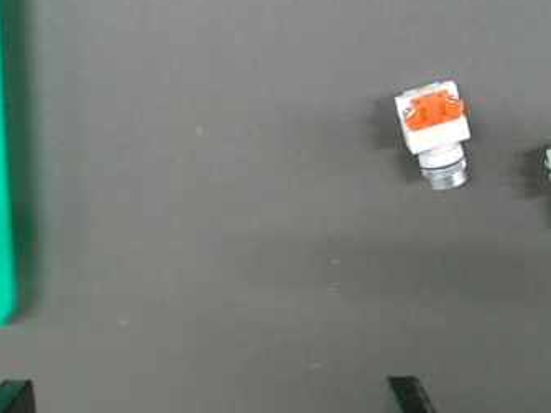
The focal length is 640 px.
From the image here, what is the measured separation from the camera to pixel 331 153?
0.427 metres

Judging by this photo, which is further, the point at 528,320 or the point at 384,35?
the point at 528,320

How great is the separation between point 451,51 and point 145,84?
19.8 centimetres

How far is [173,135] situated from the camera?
1.402ft

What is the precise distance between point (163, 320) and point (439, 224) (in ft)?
0.695

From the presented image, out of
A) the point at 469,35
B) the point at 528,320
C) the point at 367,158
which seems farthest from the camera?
the point at 528,320

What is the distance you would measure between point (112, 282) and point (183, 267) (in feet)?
0.181

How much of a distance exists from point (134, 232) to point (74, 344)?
4.26 inches

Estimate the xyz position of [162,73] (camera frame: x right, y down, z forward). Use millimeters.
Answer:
(-75, -87, 413)

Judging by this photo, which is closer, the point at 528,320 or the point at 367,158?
the point at 367,158

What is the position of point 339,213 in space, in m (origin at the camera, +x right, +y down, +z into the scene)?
(0.044, 0.004, 0.441)

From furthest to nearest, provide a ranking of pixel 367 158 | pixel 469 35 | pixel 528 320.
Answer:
pixel 528 320, pixel 367 158, pixel 469 35

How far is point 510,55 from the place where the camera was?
40.0 centimetres

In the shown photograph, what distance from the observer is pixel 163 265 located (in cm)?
46.1

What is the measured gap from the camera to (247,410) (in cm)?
50.1

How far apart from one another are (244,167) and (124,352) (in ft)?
0.581

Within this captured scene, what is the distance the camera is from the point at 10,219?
427mm

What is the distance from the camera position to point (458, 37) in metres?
0.398

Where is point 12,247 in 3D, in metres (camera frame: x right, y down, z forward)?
(-0.182, 0.028, 0.435)

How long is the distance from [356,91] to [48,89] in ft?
0.671

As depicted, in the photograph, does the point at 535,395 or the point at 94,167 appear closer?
the point at 94,167

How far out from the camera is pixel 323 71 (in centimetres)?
40.9

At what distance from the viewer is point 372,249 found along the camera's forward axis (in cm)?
45.0
